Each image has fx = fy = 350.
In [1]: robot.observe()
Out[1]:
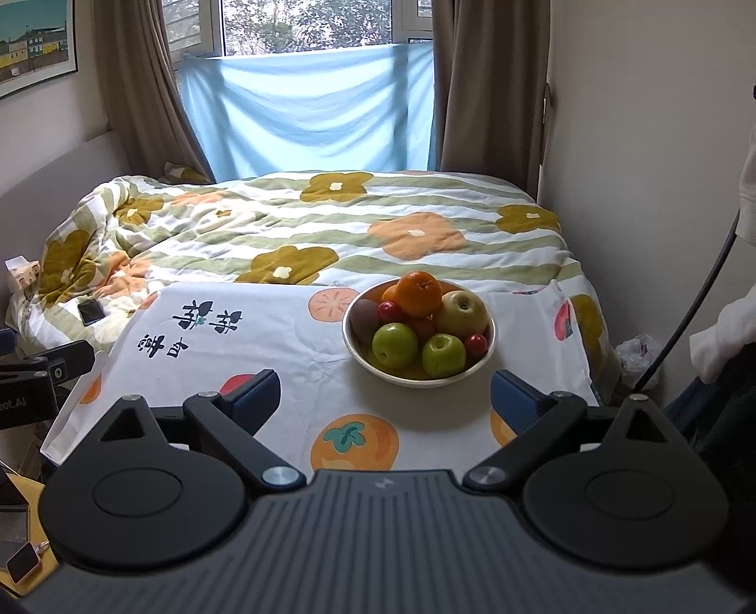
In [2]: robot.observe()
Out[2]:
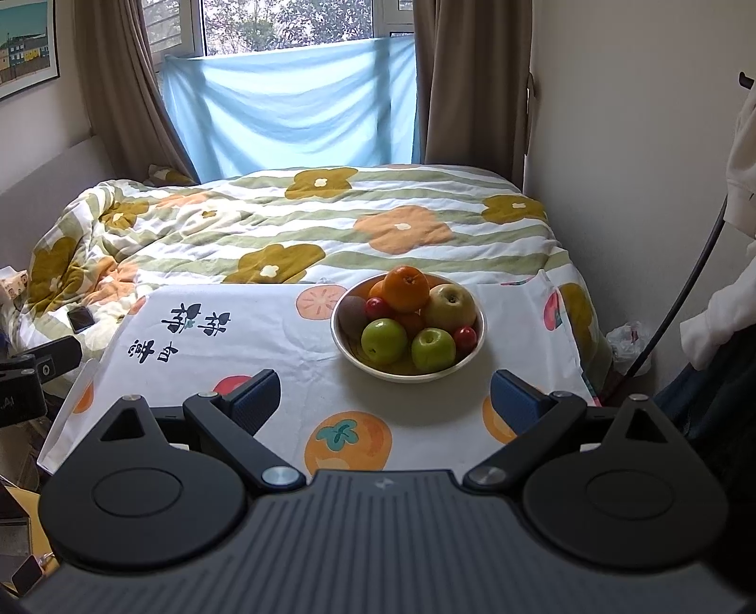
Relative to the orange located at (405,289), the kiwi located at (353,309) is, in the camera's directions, 6 cm left, 3 cm down and 3 cm forward.
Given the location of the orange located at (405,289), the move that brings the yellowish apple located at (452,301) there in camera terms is 6 cm left, 2 cm up and 1 cm back.
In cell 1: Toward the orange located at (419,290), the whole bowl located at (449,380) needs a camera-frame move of 3 cm left, 10 cm up and 4 cm forward.
